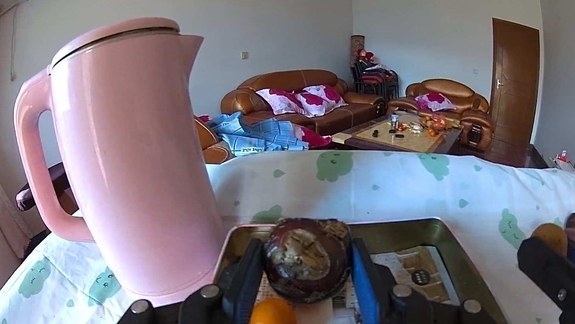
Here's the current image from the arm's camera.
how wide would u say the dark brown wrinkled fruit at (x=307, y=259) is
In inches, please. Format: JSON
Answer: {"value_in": 1.5}
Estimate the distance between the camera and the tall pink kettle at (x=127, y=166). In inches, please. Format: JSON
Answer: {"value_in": 5.3}
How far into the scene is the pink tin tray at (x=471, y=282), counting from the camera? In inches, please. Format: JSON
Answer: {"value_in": 5.9}
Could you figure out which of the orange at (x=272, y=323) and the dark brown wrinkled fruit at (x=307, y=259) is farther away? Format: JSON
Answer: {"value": "orange"}
